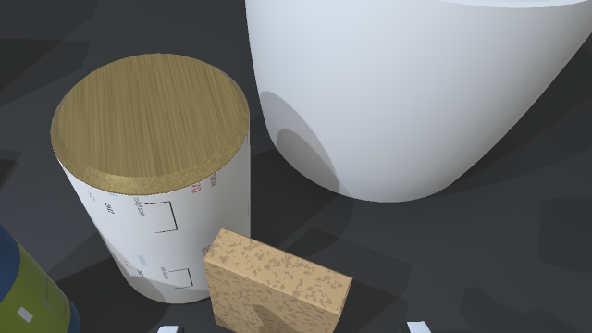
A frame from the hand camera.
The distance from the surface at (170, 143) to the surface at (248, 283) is 6 cm.
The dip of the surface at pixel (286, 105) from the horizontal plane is 83°.
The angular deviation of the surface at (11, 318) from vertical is 0°.
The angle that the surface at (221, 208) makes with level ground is 90°.
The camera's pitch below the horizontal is 52°.
